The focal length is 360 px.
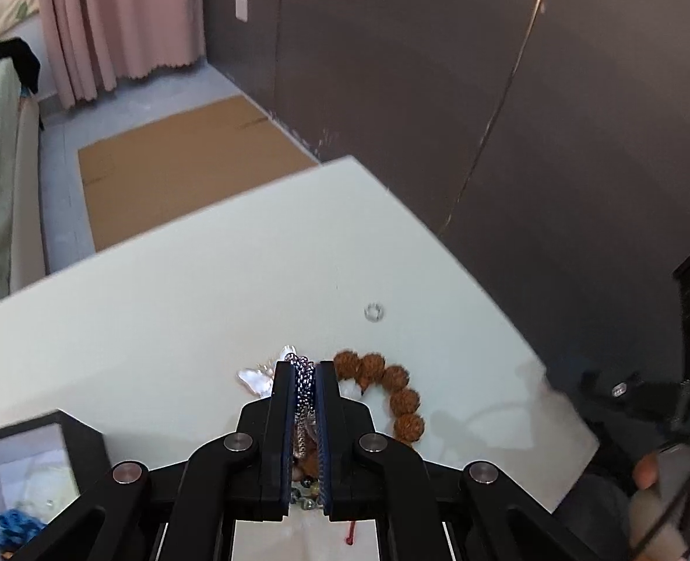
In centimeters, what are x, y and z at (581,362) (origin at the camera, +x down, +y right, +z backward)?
(3.8, 11.4, -14.0)

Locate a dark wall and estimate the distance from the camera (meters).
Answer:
(475, 49), 0.498 meters

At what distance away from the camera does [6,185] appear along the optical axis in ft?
1.496

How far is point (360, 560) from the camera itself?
0.545ft

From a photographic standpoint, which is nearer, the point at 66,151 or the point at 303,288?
the point at 303,288

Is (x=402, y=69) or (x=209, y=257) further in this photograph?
(x=402, y=69)

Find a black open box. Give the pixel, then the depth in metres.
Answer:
(26,480), 0.138 metres

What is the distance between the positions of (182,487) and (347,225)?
0.268 m

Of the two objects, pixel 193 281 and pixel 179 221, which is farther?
pixel 179 221

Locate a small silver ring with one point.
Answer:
(374, 311)

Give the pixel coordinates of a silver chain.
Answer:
[303,387]

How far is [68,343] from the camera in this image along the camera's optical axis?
20.5 centimetres

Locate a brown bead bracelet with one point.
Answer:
(405, 402)

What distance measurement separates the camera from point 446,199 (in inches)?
28.64

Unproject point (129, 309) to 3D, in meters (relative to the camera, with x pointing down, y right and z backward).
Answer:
(0.022, -0.160, -0.232)

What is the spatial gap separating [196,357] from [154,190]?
2.855 ft

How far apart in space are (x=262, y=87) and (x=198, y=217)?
1.075 meters

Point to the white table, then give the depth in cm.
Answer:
[183, 294], 24.8 cm

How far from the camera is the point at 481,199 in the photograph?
0.651 m

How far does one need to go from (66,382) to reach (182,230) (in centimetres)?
15.8

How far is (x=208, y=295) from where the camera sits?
9.88 inches

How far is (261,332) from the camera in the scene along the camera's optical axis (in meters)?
0.243

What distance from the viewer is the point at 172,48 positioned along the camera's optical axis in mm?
1195
